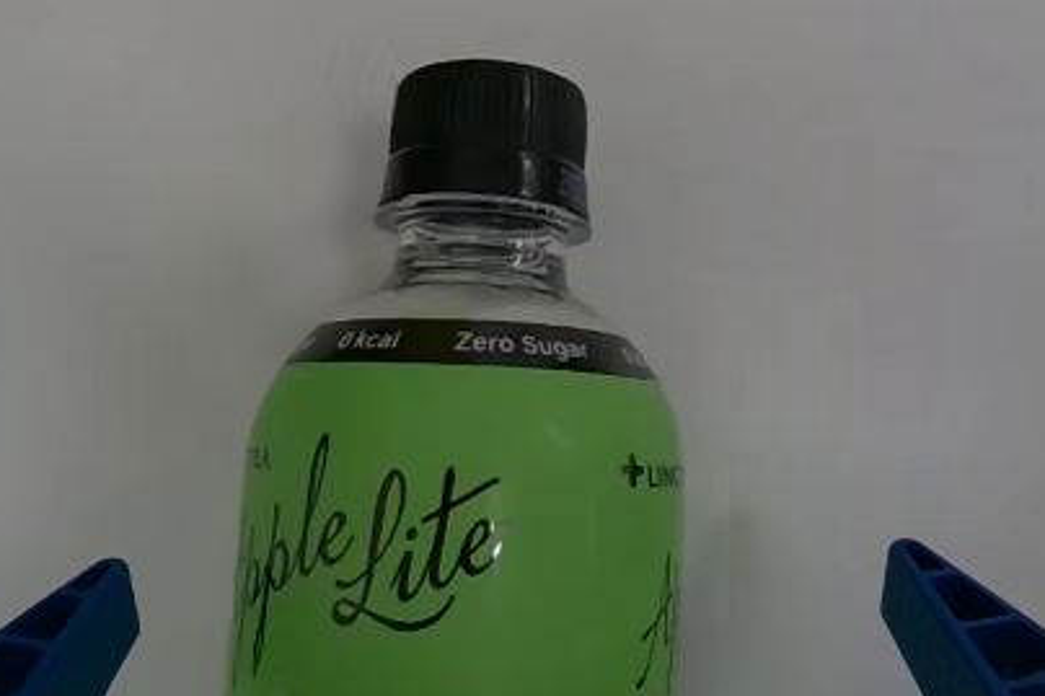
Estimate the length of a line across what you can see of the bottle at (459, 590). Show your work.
Real span ≈ 5.8 cm
Opposite edges: (235, 583), (677, 598)
Apparent span = √((677 − 235)² + (598 − 583)²) = 442 px
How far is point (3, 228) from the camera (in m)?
0.188
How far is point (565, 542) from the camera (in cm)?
12.1
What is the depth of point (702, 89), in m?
0.189
